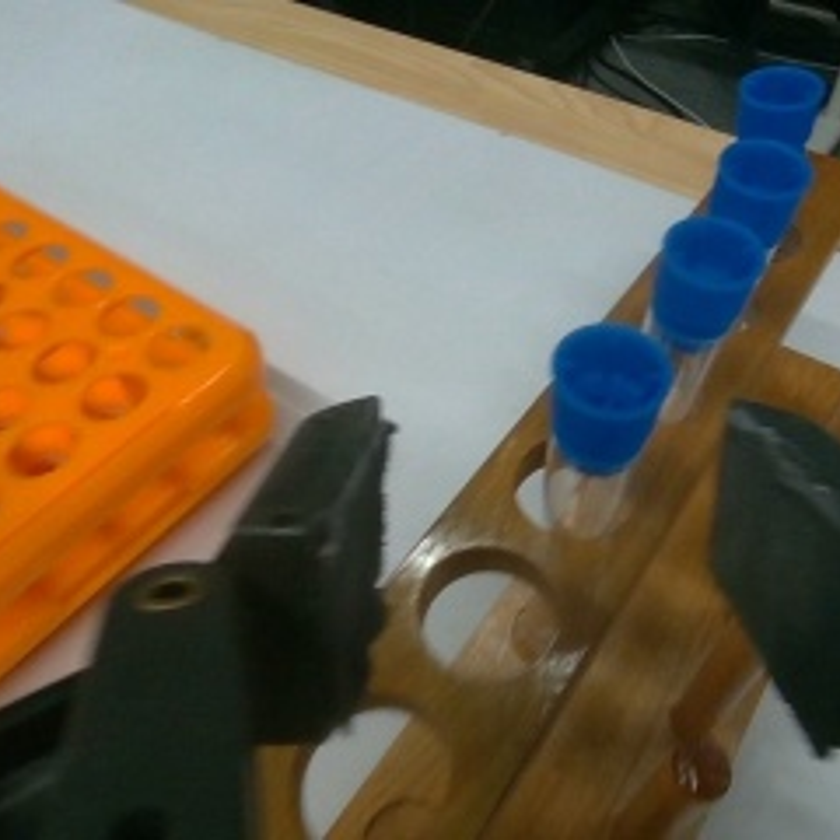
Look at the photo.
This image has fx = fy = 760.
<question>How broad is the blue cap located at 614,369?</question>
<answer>~0.014 m.</answer>
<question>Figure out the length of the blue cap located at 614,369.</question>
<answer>~0.021 m.</answer>
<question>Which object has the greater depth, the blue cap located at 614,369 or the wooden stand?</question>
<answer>The wooden stand.</answer>
